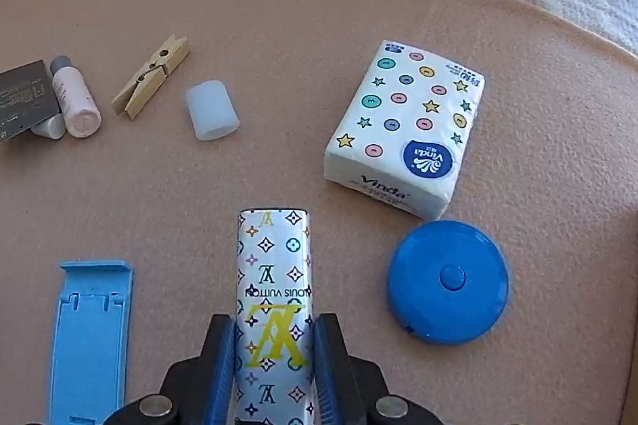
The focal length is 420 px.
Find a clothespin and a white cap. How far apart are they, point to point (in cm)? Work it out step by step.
Clothespin: at (153, 75), depth ≈ 21.5 cm
White cap: at (212, 109), depth ≈ 19.8 cm
Offset across the image ≈ 4.5 cm
Depth offset = 21.5 - 19.8 = 1.7 cm
Total distance = √(offset across the image² + depth offset²) = √(4.5² + 1.7²) = 4.8 cm
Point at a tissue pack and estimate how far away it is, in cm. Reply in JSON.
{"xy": [406, 126], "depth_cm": 16.0}
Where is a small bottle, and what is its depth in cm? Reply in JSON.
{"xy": [75, 99], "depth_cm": 20.5}
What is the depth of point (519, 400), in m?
0.134
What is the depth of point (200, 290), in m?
0.172
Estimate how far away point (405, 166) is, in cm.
15.4
